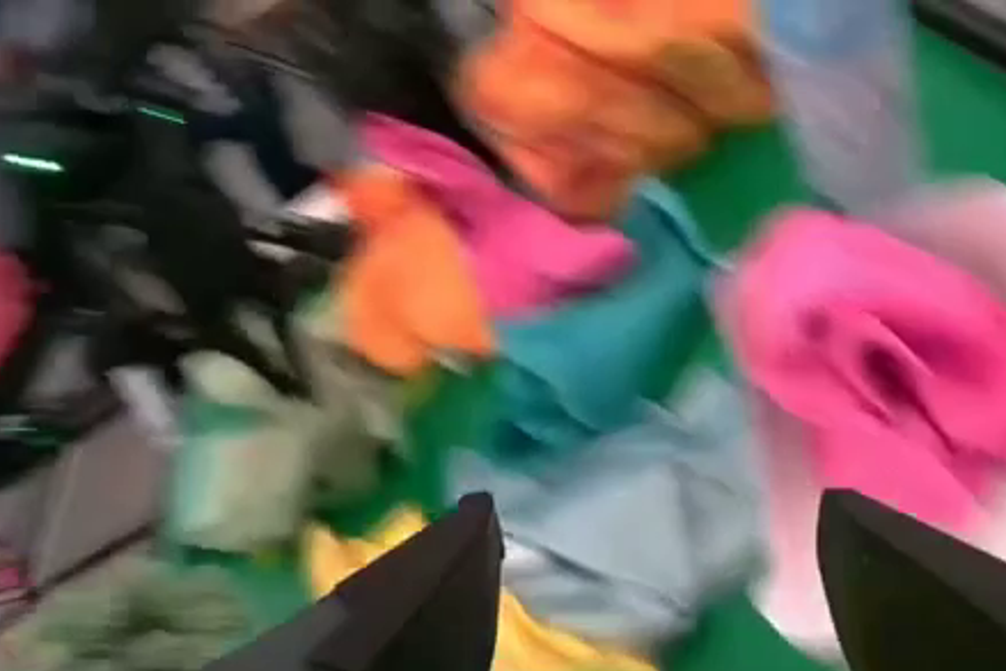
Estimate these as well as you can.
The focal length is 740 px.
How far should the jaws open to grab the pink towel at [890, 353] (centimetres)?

10.0 cm

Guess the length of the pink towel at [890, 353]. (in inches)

5.9 in

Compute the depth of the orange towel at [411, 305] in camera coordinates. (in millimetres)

570 mm

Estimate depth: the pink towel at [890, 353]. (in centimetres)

30.6 cm

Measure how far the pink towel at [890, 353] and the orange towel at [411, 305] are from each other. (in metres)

0.375 m

